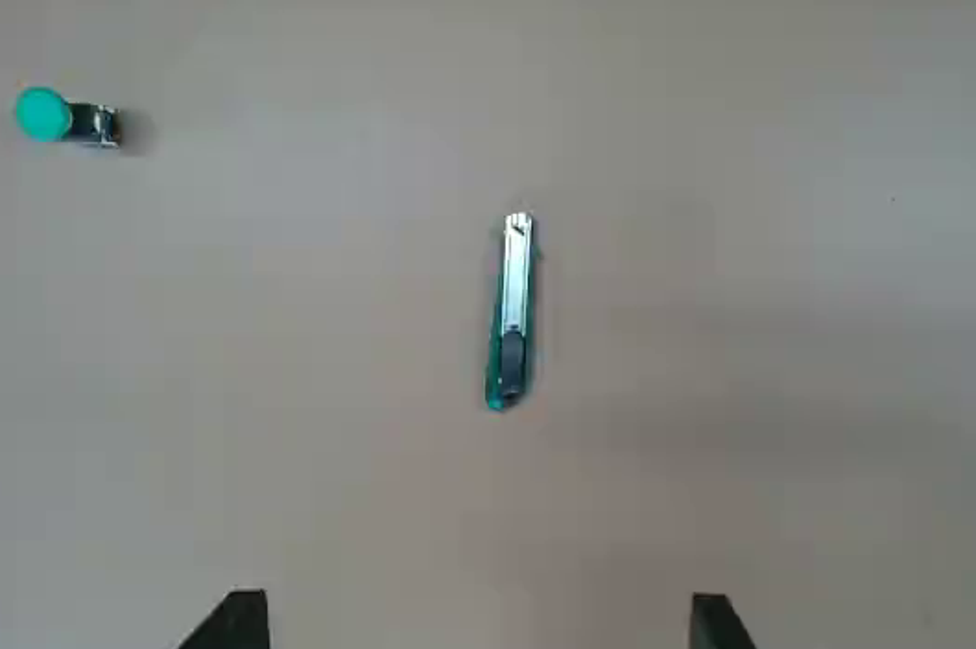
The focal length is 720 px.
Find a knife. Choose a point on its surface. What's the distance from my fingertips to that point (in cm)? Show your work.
Where the fingertips would meet: pixel (483, 605), depth ~ 15.6 cm
Knife: pixel (508, 310), depth ~ 61.9 cm
Forward = object depth - fingertip depth = 61.9 - 15.6 = 46.3 cm
Right of the fingertips ~ -0.3 cm
Down from the fingertips ~ -10.5 cm
Distance = sqrt(forward**2 + right**2 + down**2) = sqrt(46.3**2 + (-0.3)**2 + (-10.5)**2) = 47.5 cm
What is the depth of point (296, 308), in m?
0.630
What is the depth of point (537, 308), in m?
0.628
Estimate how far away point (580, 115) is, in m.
0.598
